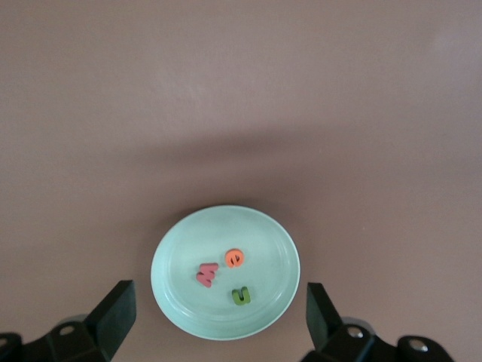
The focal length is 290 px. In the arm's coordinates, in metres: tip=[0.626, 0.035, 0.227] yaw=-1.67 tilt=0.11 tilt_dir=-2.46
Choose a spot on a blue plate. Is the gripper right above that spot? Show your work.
Blue plate: pixel (206, 312)
Spot straight below the gripper: (219, 194)
Gap right in the picture ≈ -0.023 m
Gap up in the picture ≈ -0.172 m
Picture right, in the arm's axes = (cos(yaw), sin(yaw)) = (cos(-1.67), sin(-1.67)) = (-0.099, -0.995)
Picture up, in the arm's axes = (-sin(yaw), cos(yaw)) = (0.995, -0.099)
Move = gap right × picture right + gap up × picture up = -0.023 × (-0.099, -0.995) + (-0.172) × (0.995, -0.099) = (-0.169, 0.040) m
New position = tip + move = (0.626, 0.035) + (-0.169, 0.040) = (0.457, 0.075) m
Length of the move = √((-0.169)² + 0.040²) = 0.174 m
Lined up (within 0.02 m)? 0.174 ≥ 0.02, so no
